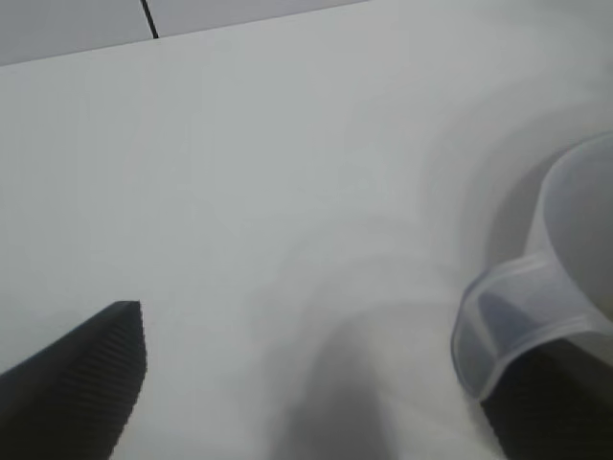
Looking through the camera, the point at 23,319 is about 7.7 in away.
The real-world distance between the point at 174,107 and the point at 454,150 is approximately 6.3 in.
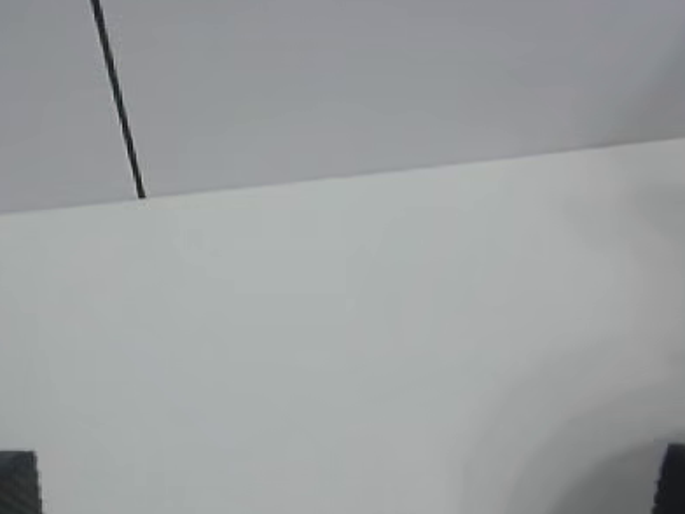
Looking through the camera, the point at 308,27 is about 16.4 in away.
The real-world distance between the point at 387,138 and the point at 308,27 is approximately 3.4 in.
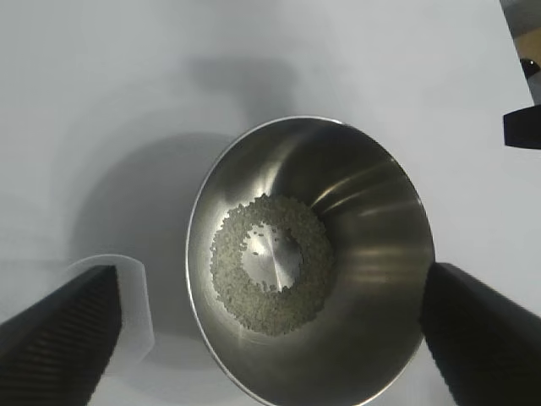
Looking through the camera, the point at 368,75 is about 19.9 in away.
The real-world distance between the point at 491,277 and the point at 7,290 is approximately 19.6 in.
